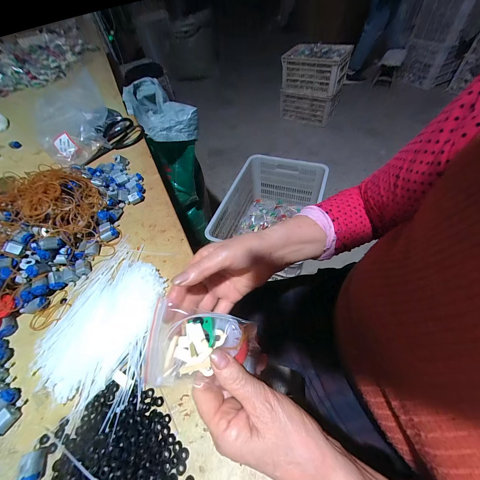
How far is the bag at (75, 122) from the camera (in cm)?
57.7
